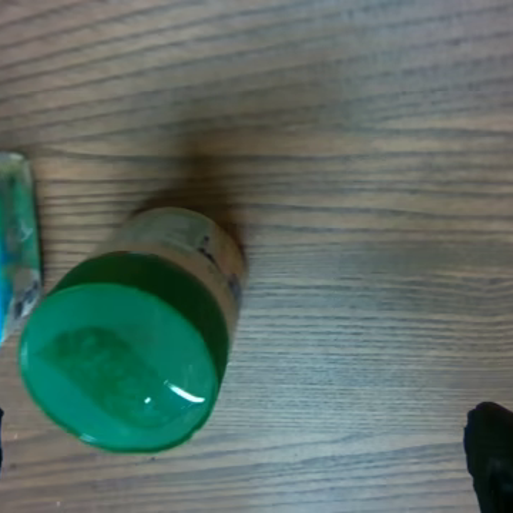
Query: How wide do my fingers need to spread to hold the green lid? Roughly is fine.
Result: approx. 0.06 m
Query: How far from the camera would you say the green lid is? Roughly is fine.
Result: approx. 0.14 m
